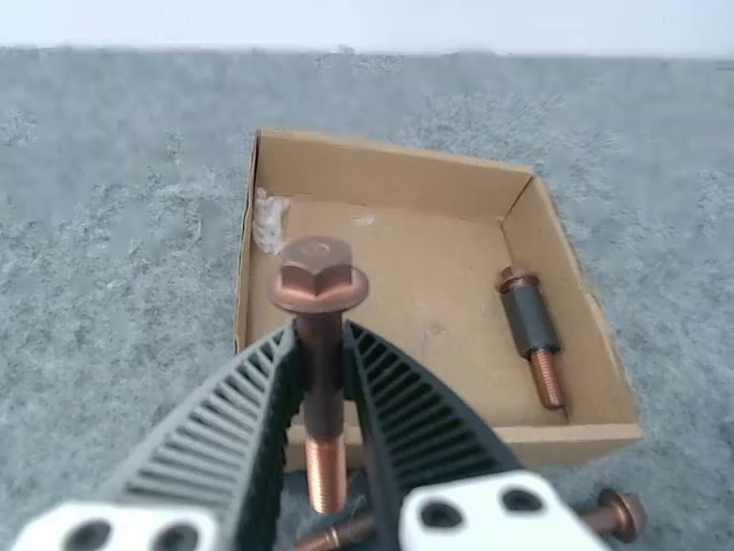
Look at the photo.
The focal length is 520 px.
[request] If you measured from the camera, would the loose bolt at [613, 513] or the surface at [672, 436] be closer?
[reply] The loose bolt at [613, 513] is closer.
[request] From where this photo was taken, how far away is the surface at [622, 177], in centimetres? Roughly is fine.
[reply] Maybe 38 cm.
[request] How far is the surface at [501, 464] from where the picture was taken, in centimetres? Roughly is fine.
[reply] Around 8 cm.
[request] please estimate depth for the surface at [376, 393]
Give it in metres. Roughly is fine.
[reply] Its depth is about 0.11 m.
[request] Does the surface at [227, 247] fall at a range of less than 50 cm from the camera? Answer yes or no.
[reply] Yes.
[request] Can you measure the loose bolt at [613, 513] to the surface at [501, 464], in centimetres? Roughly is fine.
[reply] 16 cm
